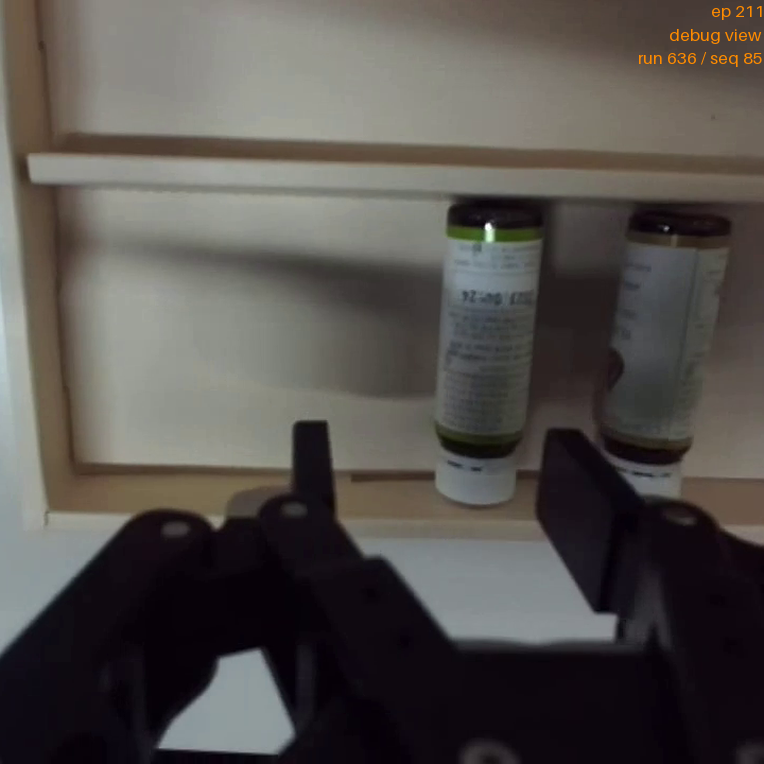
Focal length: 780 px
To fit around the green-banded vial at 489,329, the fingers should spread 24 millimeters.
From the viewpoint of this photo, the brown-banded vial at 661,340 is 198 millimeters away.
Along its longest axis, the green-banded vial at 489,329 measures 82 millimeters.
